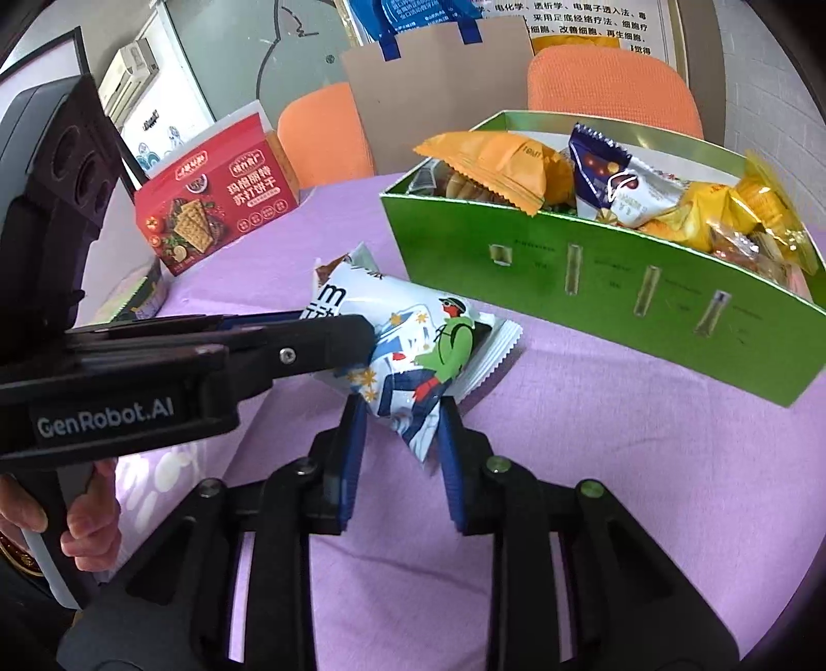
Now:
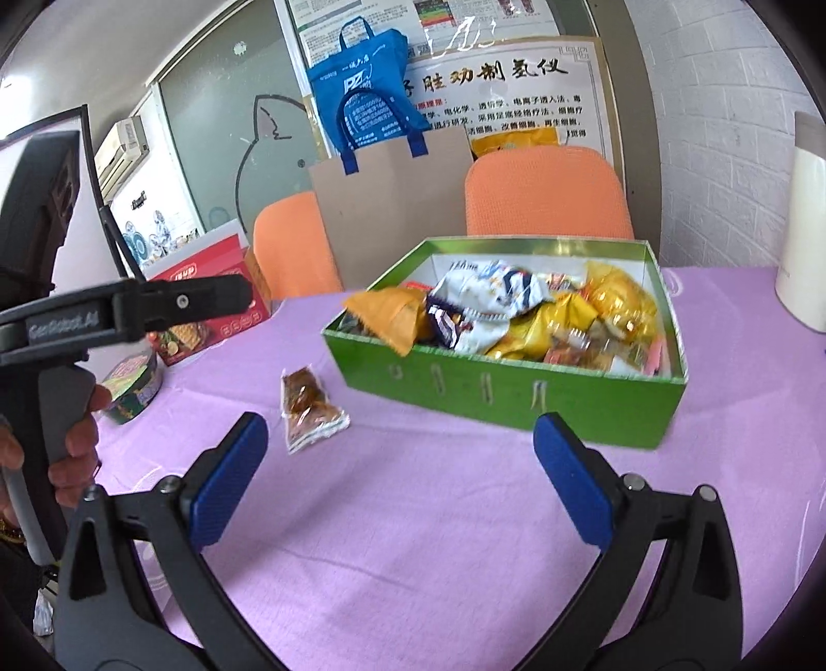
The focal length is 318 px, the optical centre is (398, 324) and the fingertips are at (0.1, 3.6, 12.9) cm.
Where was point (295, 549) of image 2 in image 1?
[342, 542]
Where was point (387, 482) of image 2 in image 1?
[489, 430]
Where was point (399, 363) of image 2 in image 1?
[511, 238]
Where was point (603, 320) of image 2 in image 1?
[761, 230]
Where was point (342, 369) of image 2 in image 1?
[403, 255]
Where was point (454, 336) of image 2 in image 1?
[609, 193]
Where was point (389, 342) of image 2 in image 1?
[503, 197]
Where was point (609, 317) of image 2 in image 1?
[769, 228]
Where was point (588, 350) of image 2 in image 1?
[756, 263]
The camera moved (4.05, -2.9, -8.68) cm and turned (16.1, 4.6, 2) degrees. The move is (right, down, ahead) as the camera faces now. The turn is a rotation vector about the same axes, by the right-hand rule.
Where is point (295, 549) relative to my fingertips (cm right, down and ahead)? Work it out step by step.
In image 1: (342, 542)
Lens distortion: too large to triangulate
Depth ≈ 16.9 cm
Right of the camera ≈ -7.1 cm
Down from the camera ≈ 15.4 cm
From the fingertips = (right, down, depth) - fingertips = (-7.1, 15.4, 16.9) - (0.1, 3.6, 12.9) = (-7.2, 11.8, 4.0) cm
Between the fingers? no
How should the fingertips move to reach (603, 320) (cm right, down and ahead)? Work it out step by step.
In image 1: (761, 230)
Lens distortion: too large to triangulate
Depth ≈ 18.4 cm
Right of the camera ≈ 13.9 cm
Down from the camera ≈ -0.2 cm
From the fingertips = (right, down, depth) - fingertips = (13.9, -0.2, 18.4) - (0.1, 3.6, 12.9) = (13.8, -3.8, 5.5) cm
Between the fingers? no
